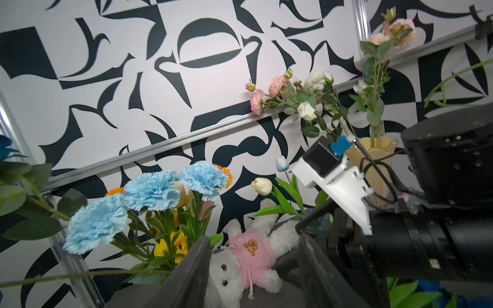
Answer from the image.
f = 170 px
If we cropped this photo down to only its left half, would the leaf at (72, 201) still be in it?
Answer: yes
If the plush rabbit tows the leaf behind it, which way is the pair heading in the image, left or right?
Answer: right
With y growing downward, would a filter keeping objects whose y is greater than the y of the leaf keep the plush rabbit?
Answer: yes
